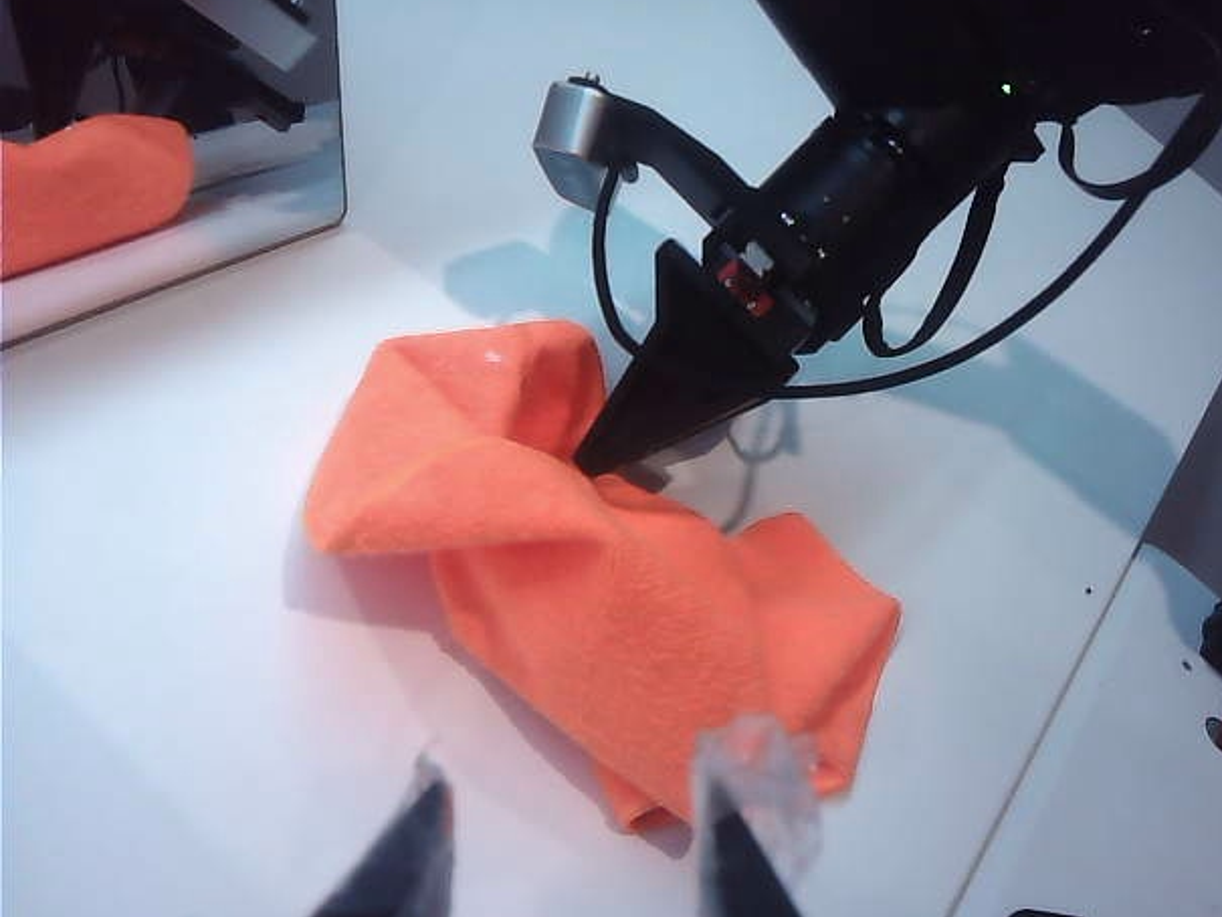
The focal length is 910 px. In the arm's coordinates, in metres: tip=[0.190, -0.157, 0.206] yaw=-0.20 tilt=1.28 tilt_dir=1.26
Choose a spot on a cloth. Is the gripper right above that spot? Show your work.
Cloth: at (643, 625)
Going straight down, the gripper lands: below the image
Offset right in the image ~ 0.048 m
Offset up in the image ~ 0.104 m
Image right, in the arm's axes = (cos(yaw), sin(yaw)) = (cos(-0.20), sin(-0.20)) = (0.980, -0.199)
Image up, in the arm's axes = (-sin(yaw), cos(yaw)) = (0.199, 0.980)
Move = offset right * image right + offset up * image up = 0.048 * (0.980, -0.199) + 0.104 * (0.199, 0.980) = (0.068, 0.092) m
Target = tip + move = (0.190, -0.157) + (0.068, 0.092) = (0.258, -0.065) m
Length of the move = sqrt(0.068**2 + 0.092**2) = 0.114 m
Lined up (within 0.02 m)? 0.114 >= 0.02, so no
